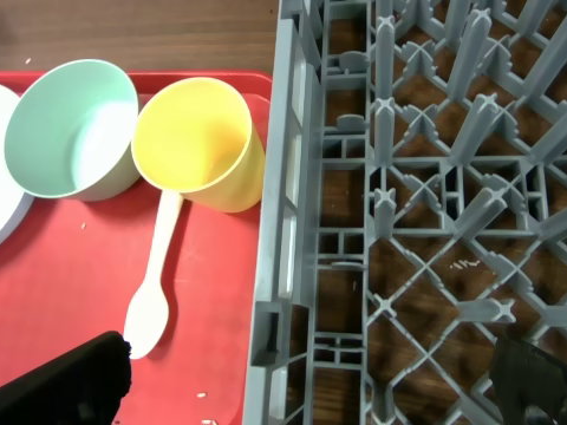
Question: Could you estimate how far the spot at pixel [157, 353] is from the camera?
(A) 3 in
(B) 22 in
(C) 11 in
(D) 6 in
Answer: (C)

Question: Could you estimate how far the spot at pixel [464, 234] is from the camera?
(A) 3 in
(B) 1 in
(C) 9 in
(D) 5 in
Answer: (C)

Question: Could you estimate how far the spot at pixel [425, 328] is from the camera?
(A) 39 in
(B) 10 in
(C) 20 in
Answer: (B)

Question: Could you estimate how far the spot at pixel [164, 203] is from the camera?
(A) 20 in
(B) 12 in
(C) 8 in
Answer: (B)

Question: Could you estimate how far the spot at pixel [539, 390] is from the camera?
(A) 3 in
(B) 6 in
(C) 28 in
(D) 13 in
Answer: (A)

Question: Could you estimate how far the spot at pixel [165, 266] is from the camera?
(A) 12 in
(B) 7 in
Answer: (A)

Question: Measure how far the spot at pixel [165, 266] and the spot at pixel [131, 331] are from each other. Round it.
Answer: 2 in

